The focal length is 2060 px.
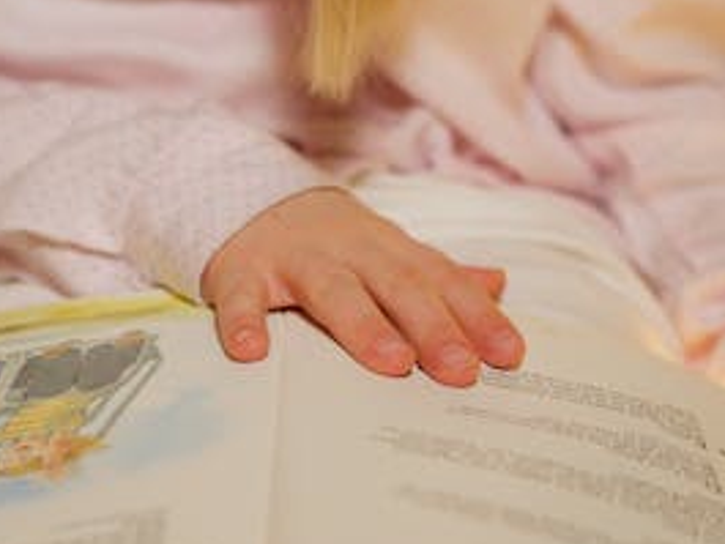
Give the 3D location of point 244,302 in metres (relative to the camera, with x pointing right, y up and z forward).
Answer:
(-0.04, -0.01, 0.63)

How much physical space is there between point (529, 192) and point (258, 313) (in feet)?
0.78

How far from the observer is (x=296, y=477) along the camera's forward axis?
52 centimetres

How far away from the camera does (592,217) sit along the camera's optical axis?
0.85 m

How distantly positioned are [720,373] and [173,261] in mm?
216

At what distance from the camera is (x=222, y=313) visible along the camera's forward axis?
62cm

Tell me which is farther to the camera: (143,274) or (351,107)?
(351,107)

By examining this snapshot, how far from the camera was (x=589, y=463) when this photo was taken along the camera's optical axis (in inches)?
22.0

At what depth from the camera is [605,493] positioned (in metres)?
0.54

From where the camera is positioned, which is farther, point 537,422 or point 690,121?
point 690,121

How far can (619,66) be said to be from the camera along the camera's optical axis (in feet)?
2.83

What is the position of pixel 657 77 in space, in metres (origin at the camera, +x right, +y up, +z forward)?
(0.12, 0.08, 0.87)

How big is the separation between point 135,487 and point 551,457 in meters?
0.11

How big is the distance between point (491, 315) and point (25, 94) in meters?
0.26

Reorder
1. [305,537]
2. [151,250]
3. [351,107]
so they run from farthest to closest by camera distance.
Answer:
[351,107], [151,250], [305,537]

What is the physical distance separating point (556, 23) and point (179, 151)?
0.22 m

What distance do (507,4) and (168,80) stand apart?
0.14 m

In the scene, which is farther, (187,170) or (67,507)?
(187,170)

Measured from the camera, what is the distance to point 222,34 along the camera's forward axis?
82 centimetres

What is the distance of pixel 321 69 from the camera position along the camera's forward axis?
0.74m

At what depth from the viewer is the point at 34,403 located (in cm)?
59

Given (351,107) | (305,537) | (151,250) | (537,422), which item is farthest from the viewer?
(351,107)

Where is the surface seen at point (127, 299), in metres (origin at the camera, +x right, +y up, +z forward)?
(-0.08, -0.01, 0.66)
